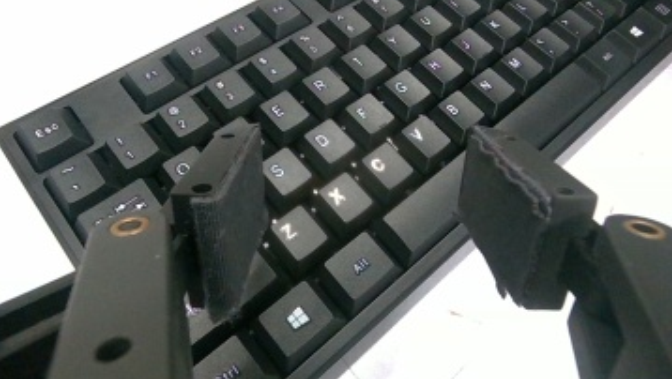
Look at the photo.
From the viewpoint of this photo, the point at (x=308, y=102) is 149 mm away.
Of the point at (x=374, y=297) and the point at (x=203, y=171), the one farther from the camera is the point at (x=374, y=297).
The point at (x=94, y=68) appears at a camera distance of 171 mm.
The estimated depth of the point at (x=584, y=297) from the camera is 68 mm.
